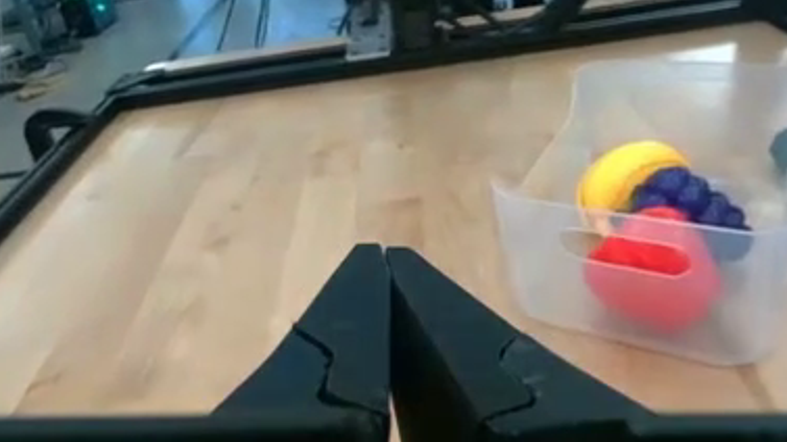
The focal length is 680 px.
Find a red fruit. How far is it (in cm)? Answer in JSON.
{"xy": [650, 269], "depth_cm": 32.0}
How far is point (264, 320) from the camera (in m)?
0.412
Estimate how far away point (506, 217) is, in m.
0.350
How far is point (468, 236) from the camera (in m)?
0.451
